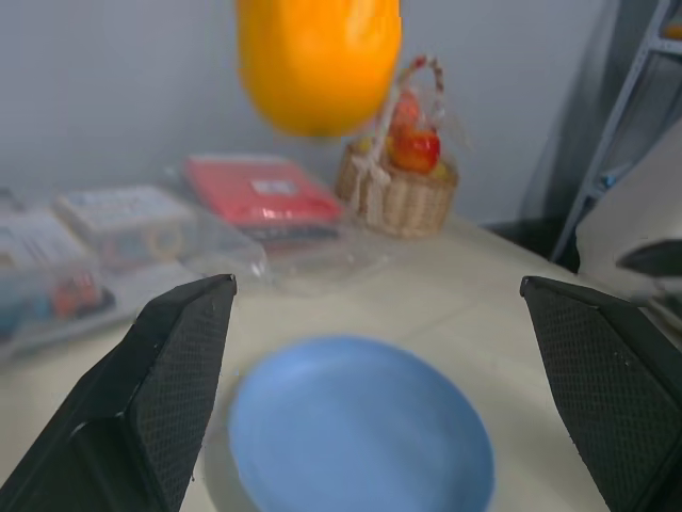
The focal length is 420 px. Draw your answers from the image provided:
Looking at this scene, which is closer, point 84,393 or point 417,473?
point 84,393

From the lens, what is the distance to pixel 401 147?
61.3 centimetres

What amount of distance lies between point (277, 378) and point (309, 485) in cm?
9.0

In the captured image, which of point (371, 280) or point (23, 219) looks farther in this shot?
point (371, 280)

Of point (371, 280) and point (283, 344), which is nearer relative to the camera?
point (283, 344)

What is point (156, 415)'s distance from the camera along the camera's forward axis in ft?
0.20

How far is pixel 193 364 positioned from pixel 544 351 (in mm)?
74

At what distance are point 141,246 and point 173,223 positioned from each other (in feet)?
0.14

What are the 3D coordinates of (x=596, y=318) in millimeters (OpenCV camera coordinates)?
(45, 11, 74)

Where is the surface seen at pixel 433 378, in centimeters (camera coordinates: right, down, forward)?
(7.9, 10.4, 36.1)

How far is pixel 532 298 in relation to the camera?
9.6 cm

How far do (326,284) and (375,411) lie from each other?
0.620 feet

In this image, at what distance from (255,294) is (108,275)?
14.3cm

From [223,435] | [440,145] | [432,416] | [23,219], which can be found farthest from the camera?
[440,145]

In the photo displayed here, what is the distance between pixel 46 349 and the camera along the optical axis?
336mm

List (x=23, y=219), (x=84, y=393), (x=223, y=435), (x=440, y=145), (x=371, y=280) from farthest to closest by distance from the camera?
(x=440, y=145), (x=371, y=280), (x=23, y=219), (x=223, y=435), (x=84, y=393)

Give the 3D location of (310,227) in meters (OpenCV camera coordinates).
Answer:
(-0.039, -0.037, 0.533)

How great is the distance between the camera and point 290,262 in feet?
1.58

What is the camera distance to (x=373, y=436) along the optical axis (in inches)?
12.42

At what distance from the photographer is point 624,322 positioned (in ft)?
0.23

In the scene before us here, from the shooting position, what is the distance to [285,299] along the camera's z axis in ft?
1.50

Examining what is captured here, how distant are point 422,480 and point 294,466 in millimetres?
89

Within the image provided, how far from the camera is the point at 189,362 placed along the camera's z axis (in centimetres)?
7.3
